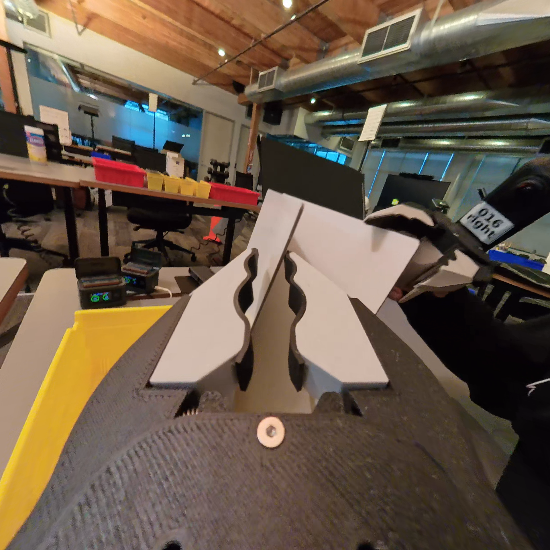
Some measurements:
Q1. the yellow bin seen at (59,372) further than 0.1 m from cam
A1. yes

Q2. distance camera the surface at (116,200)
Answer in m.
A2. 1.530

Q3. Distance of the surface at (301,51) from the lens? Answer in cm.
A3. 407.4

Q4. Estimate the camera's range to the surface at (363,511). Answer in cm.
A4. 4.0

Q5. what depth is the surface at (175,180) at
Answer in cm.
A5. 159.6

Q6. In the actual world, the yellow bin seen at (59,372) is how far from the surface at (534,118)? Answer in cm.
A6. 633.1

